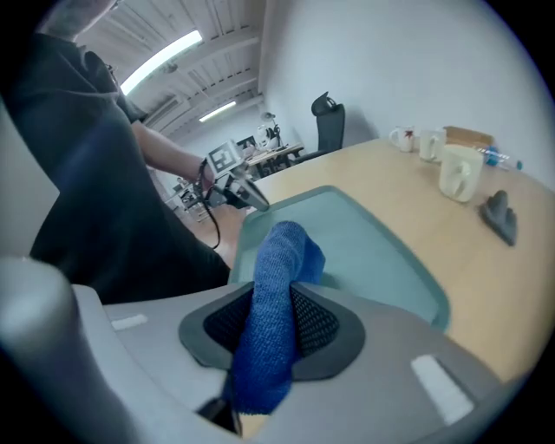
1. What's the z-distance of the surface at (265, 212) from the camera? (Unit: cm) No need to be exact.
34 centimetres
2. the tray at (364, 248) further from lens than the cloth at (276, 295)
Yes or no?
yes
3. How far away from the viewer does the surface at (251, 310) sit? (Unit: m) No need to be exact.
0.08 metres
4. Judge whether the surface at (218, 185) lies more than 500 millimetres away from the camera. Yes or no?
no
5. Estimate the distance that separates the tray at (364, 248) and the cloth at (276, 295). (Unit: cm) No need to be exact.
14 centimetres
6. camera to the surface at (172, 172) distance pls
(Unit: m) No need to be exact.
0.28 metres
